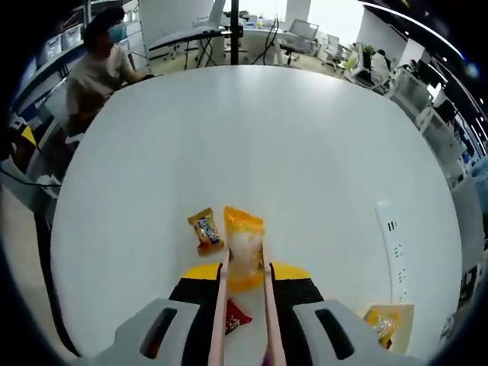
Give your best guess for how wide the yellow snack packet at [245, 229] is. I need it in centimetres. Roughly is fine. About 3 centimetres.
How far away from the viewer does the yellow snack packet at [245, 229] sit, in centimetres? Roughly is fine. It's roughly 14 centimetres from the lens.
